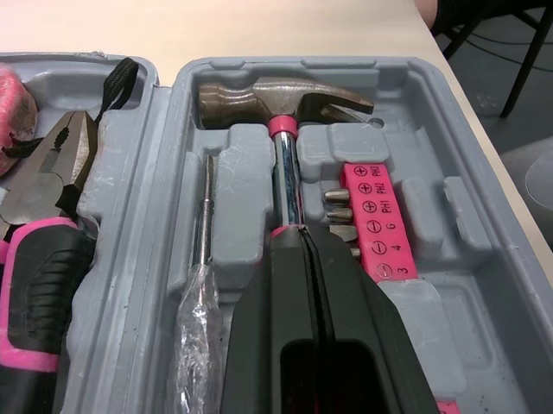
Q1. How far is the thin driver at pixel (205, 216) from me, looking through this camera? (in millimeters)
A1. Roughly 112 mm.

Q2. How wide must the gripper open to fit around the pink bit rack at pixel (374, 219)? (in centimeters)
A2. Roughly 1.6 cm.

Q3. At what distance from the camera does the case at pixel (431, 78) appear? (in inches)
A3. Roughly 5.9 in.

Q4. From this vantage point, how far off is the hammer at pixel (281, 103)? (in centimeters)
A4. Roughly 14.0 cm.

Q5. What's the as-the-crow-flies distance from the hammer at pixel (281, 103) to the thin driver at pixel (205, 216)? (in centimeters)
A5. Roughly 6.0 cm.

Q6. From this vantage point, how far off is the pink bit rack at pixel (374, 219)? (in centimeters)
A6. Roughly 11.0 cm.

